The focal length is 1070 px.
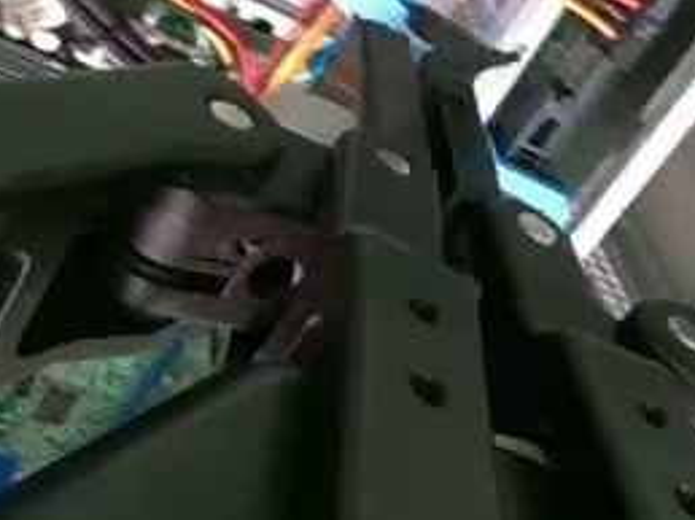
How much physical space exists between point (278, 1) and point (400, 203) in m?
0.271

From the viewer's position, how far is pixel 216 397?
0.275 feet

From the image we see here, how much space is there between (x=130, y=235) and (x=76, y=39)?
251mm

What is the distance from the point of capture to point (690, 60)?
0.229m

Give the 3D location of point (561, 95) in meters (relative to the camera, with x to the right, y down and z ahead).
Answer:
(0.047, -0.036, 0.232)

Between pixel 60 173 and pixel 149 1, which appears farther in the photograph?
pixel 149 1

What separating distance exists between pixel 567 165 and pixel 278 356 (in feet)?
0.500

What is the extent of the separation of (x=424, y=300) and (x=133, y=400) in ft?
1.252

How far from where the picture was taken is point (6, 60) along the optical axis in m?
0.352

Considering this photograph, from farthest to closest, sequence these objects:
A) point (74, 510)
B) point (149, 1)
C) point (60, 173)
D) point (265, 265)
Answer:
point (149, 1), point (265, 265), point (60, 173), point (74, 510)

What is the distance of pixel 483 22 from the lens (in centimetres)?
25.3

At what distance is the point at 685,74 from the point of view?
0.757ft

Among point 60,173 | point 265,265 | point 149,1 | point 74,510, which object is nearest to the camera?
point 74,510

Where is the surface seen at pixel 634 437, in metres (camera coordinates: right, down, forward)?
(0.024, 0.015, 0.091)

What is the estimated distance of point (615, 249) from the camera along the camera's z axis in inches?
13.27

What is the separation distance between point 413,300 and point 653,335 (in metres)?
0.038

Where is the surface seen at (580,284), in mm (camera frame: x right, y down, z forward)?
(26, 3, 123)

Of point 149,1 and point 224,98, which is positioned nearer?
point 224,98

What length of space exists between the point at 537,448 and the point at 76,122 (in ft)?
0.171

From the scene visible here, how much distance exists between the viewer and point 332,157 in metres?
0.122

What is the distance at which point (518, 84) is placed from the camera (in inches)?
9.35

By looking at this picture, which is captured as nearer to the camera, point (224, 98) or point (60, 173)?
point (60, 173)

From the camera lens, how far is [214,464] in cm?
7.8
